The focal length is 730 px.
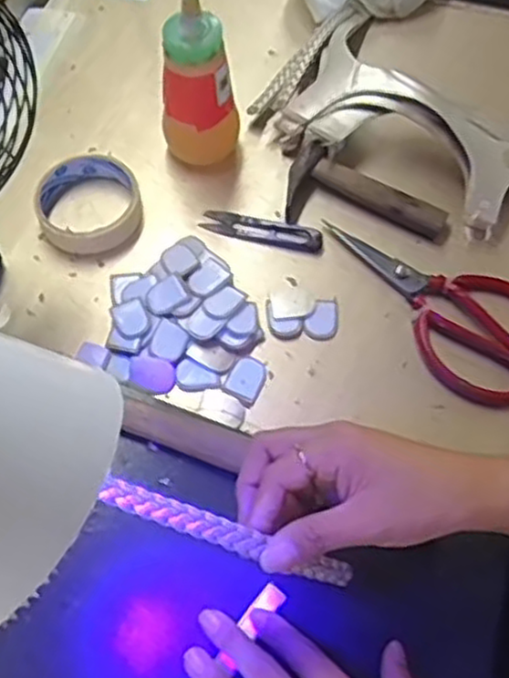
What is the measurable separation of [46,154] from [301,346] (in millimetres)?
298

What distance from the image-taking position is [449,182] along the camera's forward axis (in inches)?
24.66

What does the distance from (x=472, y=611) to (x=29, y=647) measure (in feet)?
0.861

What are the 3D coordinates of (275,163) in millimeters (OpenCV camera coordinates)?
(18, -154, 633)

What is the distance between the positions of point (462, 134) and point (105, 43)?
1.175ft

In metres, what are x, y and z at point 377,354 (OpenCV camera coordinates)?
(0.091, 0.010, 0.555)

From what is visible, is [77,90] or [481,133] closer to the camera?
[481,133]

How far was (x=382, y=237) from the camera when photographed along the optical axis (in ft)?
1.941

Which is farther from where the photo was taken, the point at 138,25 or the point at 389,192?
the point at 138,25

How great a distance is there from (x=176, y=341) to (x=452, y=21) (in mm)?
448

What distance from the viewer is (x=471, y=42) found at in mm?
725

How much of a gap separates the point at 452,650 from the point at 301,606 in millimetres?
89

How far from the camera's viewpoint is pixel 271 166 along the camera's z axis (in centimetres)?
63.3

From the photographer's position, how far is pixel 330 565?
1.332 ft

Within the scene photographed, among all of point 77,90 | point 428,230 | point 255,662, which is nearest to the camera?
point 255,662

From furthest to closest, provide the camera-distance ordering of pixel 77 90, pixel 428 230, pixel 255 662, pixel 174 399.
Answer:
pixel 77 90 > pixel 428 230 > pixel 174 399 > pixel 255 662

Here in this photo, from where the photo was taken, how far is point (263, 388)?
21.19 inches

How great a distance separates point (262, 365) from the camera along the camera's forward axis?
54.6 cm

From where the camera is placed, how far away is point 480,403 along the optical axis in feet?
1.756

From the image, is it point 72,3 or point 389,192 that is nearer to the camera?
point 389,192

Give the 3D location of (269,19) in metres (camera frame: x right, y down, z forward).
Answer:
(0.015, -0.324, 0.725)

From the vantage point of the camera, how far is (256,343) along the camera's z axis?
0.553m

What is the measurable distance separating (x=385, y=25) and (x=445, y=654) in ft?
1.790
